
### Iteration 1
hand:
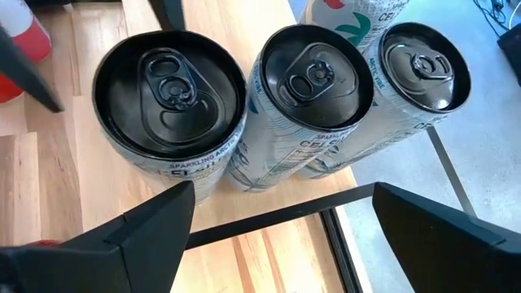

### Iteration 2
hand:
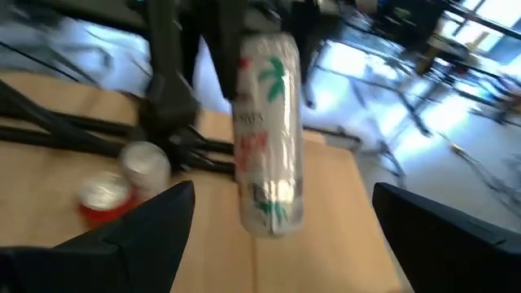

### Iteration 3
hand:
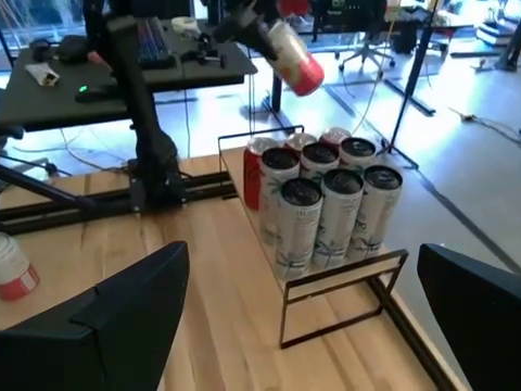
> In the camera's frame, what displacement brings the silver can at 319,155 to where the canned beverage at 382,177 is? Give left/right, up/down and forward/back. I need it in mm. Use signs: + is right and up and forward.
[83, -33, -31]
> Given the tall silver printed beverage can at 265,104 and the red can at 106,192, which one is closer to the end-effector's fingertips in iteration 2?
tall silver printed beverage can
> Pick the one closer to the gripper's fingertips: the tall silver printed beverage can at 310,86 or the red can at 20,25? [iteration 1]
tall silver printed beverage can
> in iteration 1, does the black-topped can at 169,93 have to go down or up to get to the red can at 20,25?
up
